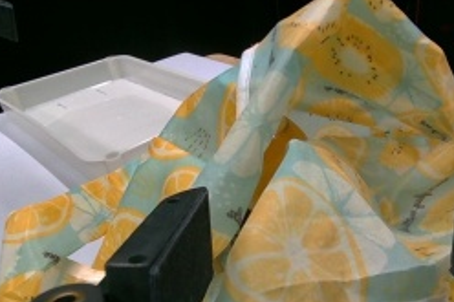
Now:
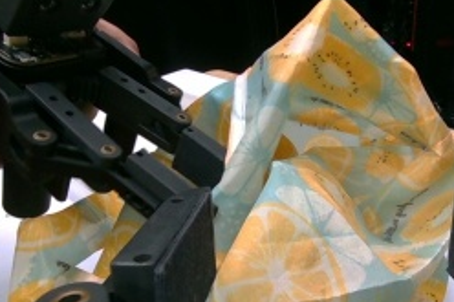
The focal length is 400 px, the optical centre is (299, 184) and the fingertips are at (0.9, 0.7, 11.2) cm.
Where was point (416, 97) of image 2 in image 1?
[442, 81]
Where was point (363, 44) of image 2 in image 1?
[387, 25]
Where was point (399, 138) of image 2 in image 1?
[418, 128]
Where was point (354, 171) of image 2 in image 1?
[367, 161]
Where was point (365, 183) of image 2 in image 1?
[379, 174]
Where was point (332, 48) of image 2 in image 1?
[352, 31]
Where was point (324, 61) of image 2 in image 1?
[343, 45]
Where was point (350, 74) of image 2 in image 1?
[370, 59]
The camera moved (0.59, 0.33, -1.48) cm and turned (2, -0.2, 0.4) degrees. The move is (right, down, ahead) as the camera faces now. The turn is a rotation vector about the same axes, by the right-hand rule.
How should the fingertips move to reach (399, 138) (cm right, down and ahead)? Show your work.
In image 1: (418, 128)
Lens distortion: small
Without the rotation = (418, 128) rotated by (-2, 0.2, -0.4) degrees = (419, 141)
Shift in x = 419 - 399 = 20 px
Pixels from centre = 419 - 299 = 120 px
Depth = (focal length · move right - pixels from centre · move ahead) / shift = (400 · 0.59 - 120 · (-1.48)) / 20 = (236 - (-177.6)) / 20 = 413.6 / 20 = 20.7 cm
Right of the camera = (x - centre x) · depth / focal length = (399 - 299) · 20.7 / 400 = 5.2 cm
Down from the camera = (y - centre y) · depth / focal length = (138 - 184) · 20.7 / 400 = -2.4 cm
From the fingertips = (right, down, depth) - fingertips = (5.2, -2.4, 20.7) - (0.9, 0.7, 11.2) = (4.3, -3.1, 9.5) cm
Is that point where the fingertips would close? no
